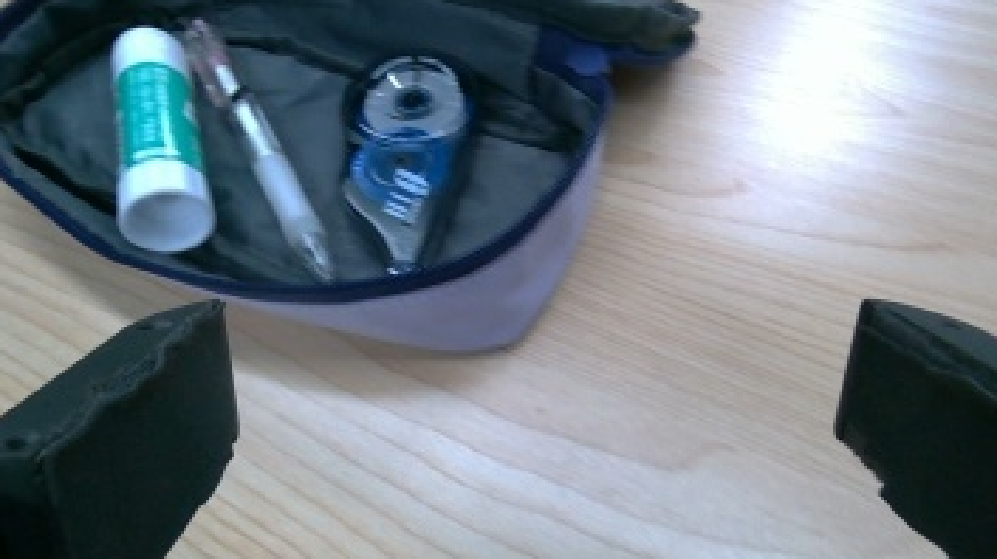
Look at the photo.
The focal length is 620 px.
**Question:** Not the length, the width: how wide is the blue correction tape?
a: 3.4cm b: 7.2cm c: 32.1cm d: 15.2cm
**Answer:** a

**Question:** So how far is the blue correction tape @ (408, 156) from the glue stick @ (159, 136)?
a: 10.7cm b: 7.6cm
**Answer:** b

